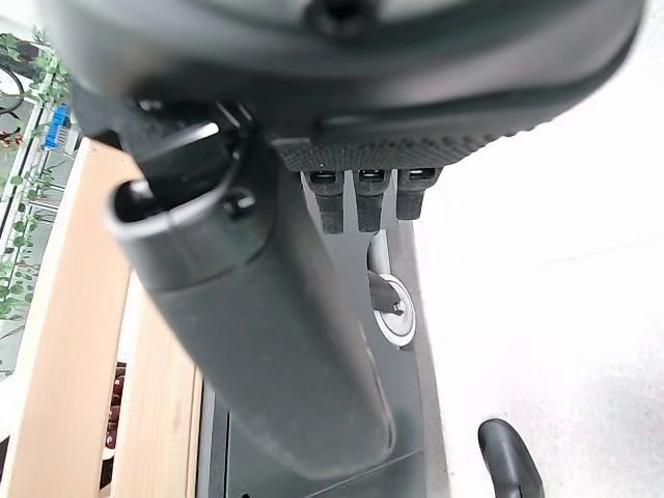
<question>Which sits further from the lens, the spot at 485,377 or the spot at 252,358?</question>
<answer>the spot at 485,377</answer>
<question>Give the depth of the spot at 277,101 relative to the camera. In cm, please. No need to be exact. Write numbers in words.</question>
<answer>five centimetres</answer>
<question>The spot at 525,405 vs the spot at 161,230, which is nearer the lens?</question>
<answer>the spot at 161,230</answer>
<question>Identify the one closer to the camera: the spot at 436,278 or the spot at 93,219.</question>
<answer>the spot at 93,219</answer>
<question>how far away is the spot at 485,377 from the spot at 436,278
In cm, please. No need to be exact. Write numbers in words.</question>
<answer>nineteen centimetres</answer>
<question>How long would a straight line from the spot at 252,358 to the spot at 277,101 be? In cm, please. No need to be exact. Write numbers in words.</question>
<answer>five centimetres</answer>
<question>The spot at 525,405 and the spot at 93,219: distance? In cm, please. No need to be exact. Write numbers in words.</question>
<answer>sixty-two centimetres</answer>
